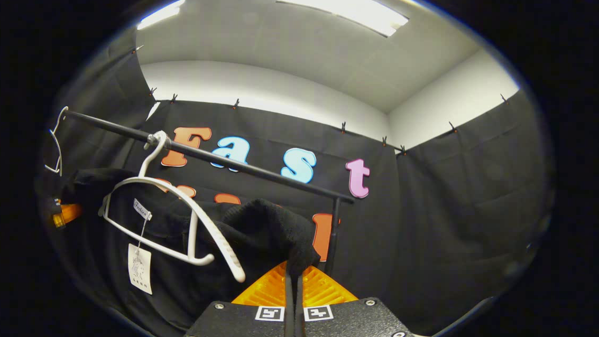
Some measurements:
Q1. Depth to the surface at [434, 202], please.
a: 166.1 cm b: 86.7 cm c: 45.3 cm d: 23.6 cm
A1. b

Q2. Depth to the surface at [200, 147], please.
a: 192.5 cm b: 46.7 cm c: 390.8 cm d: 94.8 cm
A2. d

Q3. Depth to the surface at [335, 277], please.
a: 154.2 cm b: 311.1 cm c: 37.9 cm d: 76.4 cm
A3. d

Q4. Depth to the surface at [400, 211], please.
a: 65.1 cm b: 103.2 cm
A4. b

